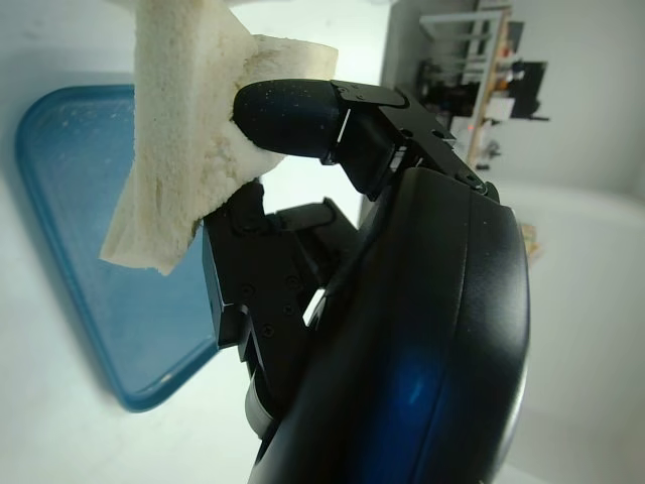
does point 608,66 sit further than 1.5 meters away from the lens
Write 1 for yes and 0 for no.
1

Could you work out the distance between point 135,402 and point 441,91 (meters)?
about 4.12 meters

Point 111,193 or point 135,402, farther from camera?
point 135,402

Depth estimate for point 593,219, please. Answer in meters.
about 2.87 meters

